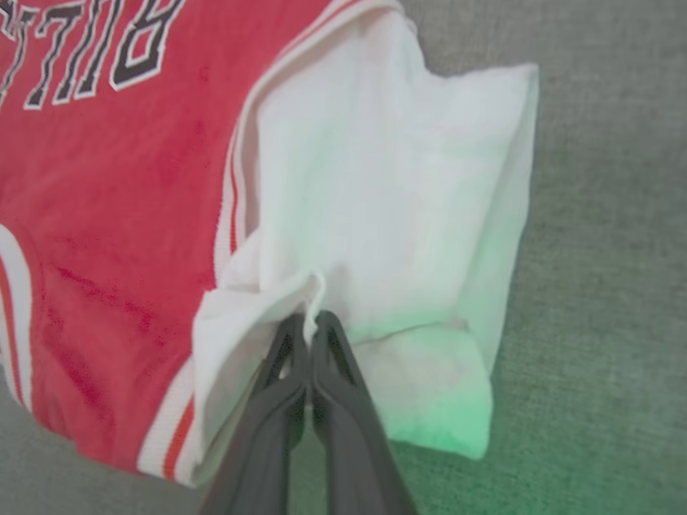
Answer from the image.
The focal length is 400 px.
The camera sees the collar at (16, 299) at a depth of 144 mm.
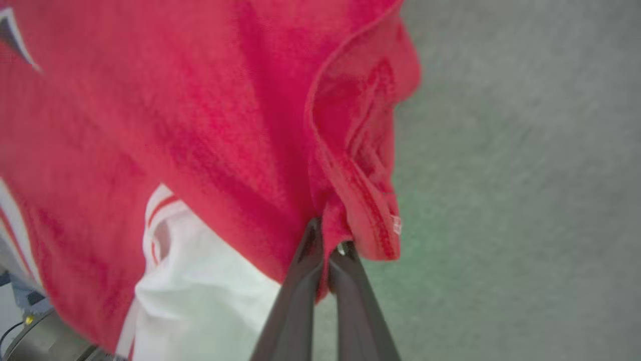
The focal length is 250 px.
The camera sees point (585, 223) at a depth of 122 mm.
